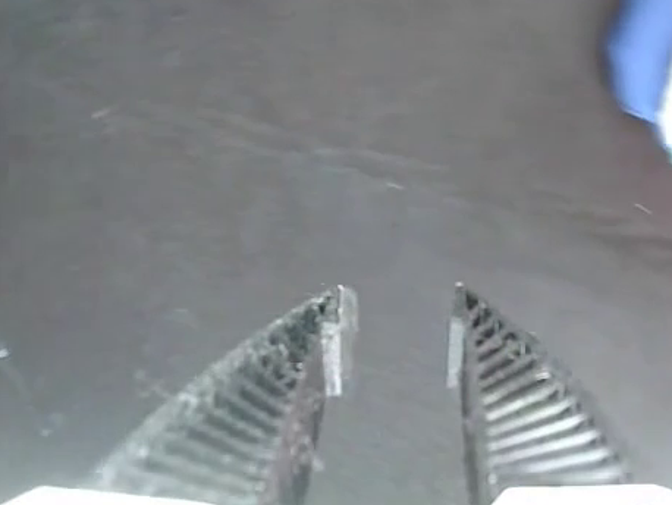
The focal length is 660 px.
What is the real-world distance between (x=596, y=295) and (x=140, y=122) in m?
0.178

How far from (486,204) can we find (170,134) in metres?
0.116

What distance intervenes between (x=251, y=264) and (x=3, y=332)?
0.096 meters

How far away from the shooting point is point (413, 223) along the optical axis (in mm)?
242

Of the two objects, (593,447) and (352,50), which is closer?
(593,447)

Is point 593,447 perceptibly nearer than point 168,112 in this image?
Yes

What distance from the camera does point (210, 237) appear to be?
0.816 feet

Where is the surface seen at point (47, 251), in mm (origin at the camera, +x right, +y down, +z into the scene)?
(-104, -1, 255)

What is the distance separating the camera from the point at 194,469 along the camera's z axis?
9.0 cm

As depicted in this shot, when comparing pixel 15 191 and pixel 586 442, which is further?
pixel 15 191

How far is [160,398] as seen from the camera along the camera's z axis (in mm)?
265

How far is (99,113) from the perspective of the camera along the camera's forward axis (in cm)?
24.1

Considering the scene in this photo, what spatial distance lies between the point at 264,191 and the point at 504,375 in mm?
154

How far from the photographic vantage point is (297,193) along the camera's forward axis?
0.795 ft

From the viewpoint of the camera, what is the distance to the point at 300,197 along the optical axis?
24.3 cm

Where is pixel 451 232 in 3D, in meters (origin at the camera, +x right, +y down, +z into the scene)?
(0.042, -0.007, 0.242)

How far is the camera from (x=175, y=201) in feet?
0.809

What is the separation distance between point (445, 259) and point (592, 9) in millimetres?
103

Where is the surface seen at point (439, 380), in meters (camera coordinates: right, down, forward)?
(0.040, 0.049, 0.255)

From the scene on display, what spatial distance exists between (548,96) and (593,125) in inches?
0.78

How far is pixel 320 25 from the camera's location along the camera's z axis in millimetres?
228
